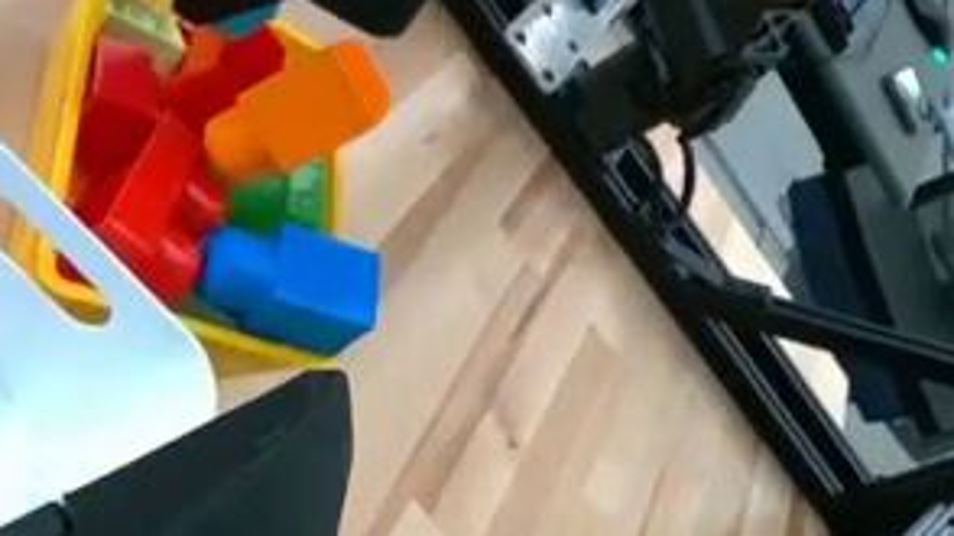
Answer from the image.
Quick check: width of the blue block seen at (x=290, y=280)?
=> To grasp the blue block seen at (x=290, y=280), the gripper must open about 0.039 meters.
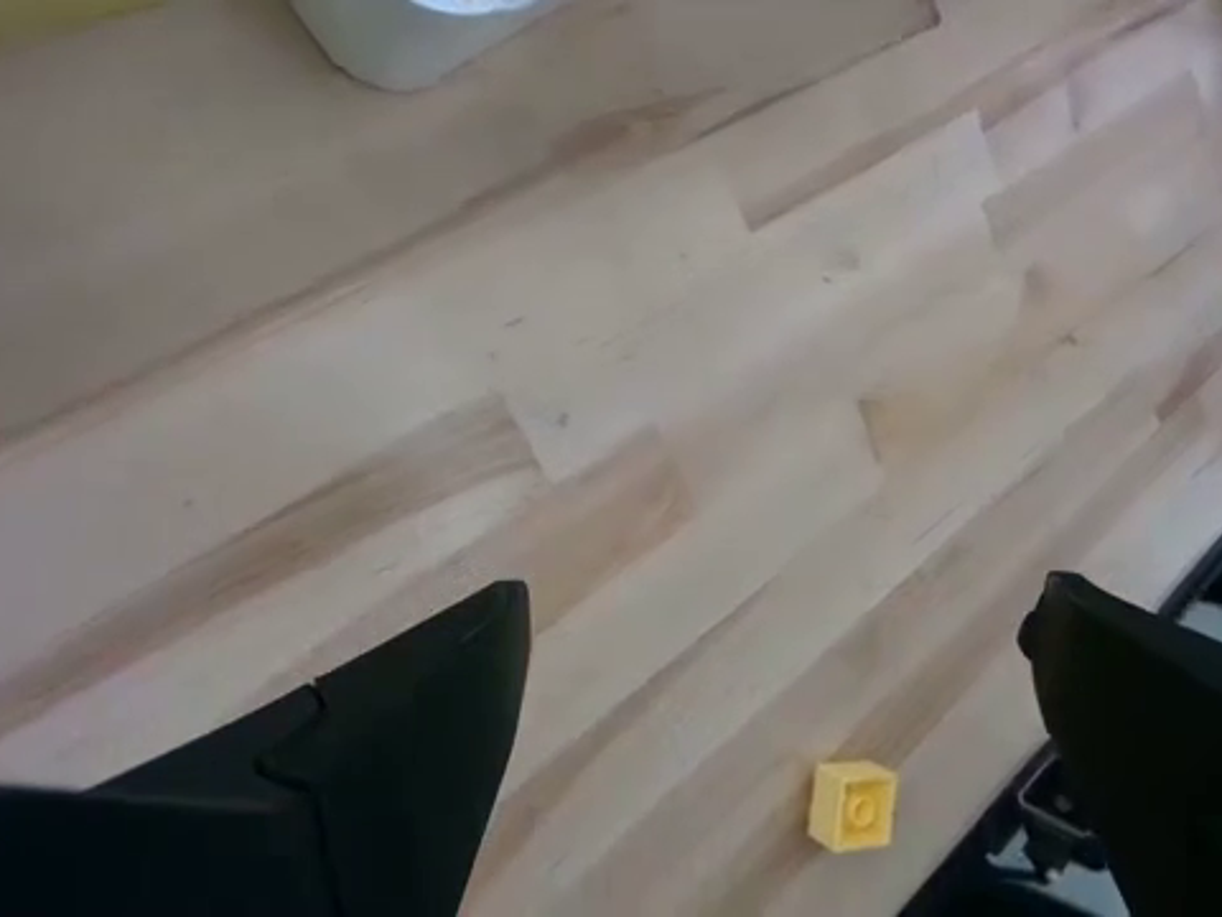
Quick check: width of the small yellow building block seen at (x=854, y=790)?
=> To grasp the small yellow building block seen at (x=854, y=790), the gripper must open about 0.038 meters.
